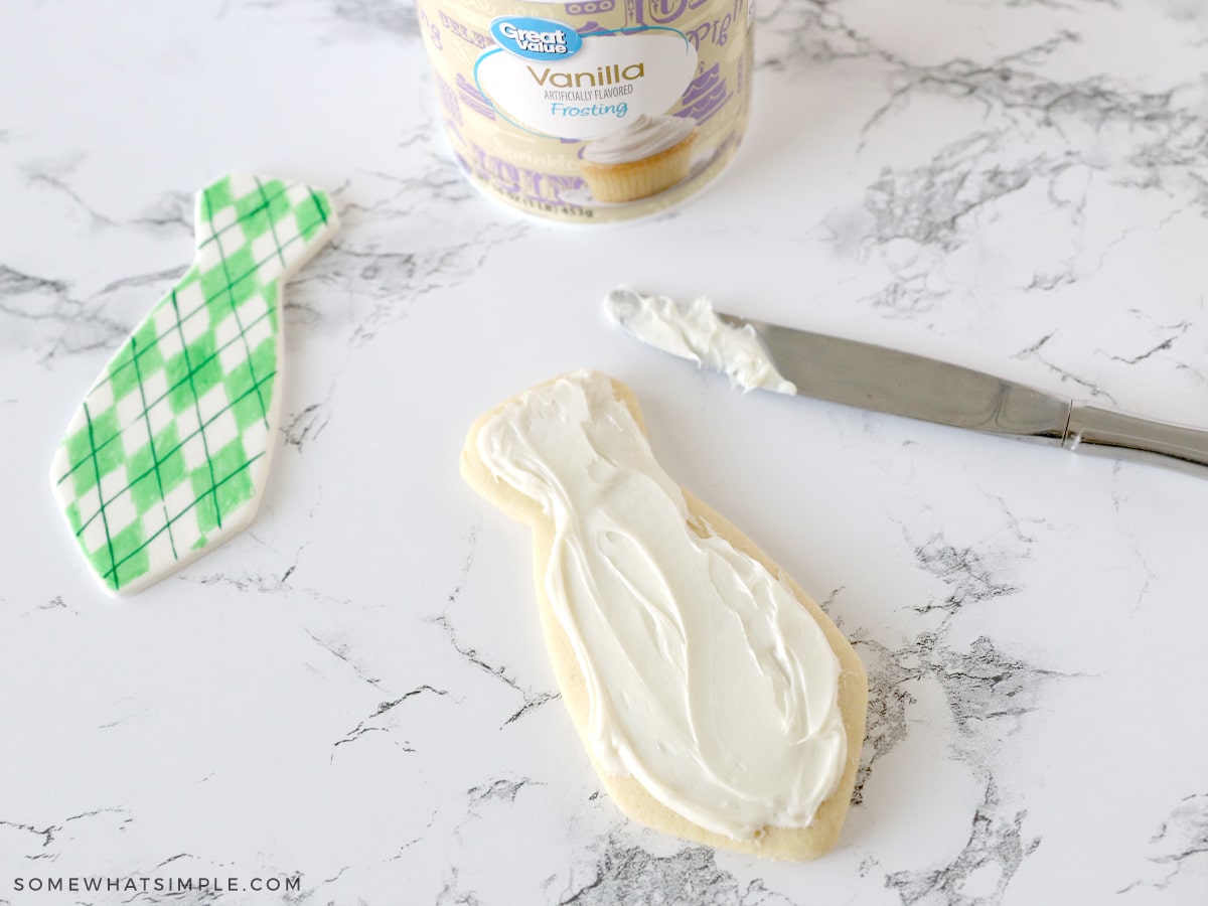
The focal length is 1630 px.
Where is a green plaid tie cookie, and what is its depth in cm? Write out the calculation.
Location: (192, 395)
Edges: (105, 587), (283, 181)
Span in the image = sqrt((283 - 105)^2 + (587 - 181)^2) = 443 px
Physical span: about 9.7 cm
Depth = focal length * physical span / span in the image = 1630 * 9.7 / 443 = 35.7 cm
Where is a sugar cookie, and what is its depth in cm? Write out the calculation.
Location: (671, 629)
Edges: (519, 394), (820, 854)
Span in the image = sqrt((820 - 519)^2 + (854 - 394)^2) = 550 px
Physical span: about 10.6 cm
Depth = focal length * physical span / span in the image = 1630 * 10.6 / 550 = 31.4 cm
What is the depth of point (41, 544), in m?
0.348
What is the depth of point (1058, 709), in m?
0.321
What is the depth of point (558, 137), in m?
0.340
